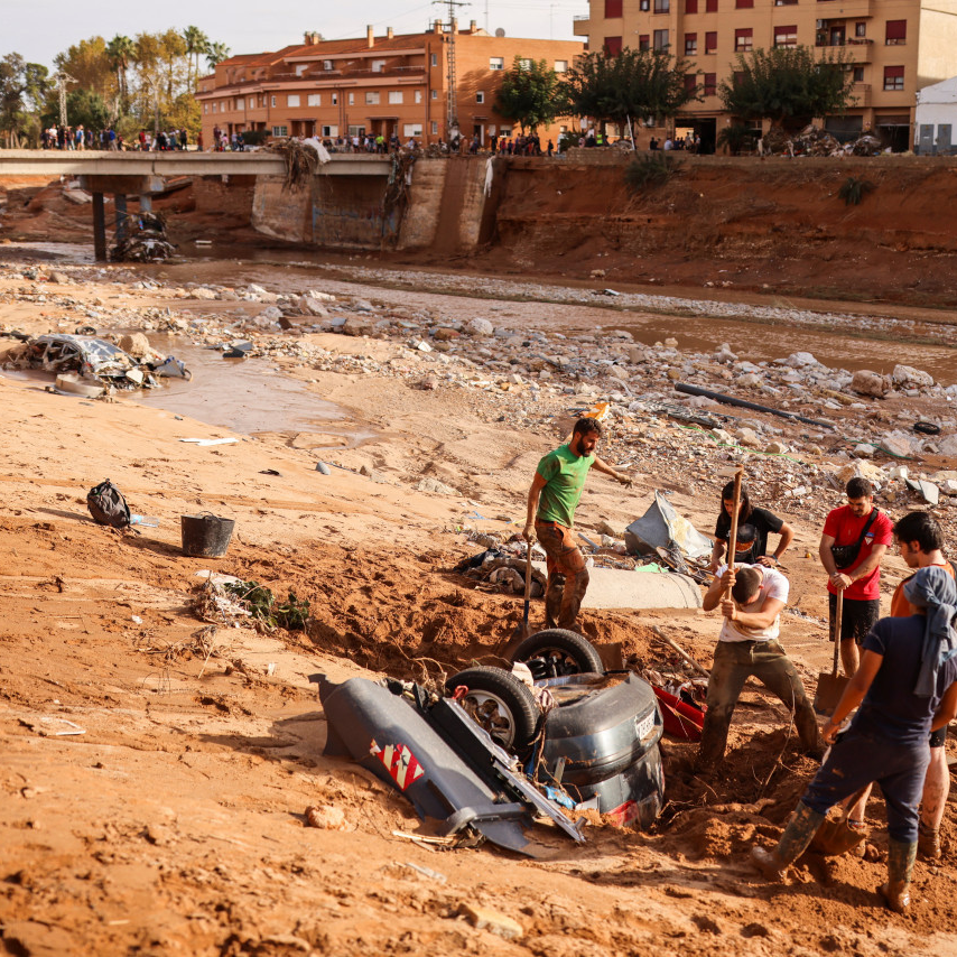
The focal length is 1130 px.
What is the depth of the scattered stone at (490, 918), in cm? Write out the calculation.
Endpoints: (458, 908), (522, 933)
True size ≈ 23.0 cm
Size in pixels = √((522 - 458)² + (933 - 908)²) = 69 px
Depth = focal length · true size / size in pixels = 1130 · 23.0 / 69 = 376.7 cm
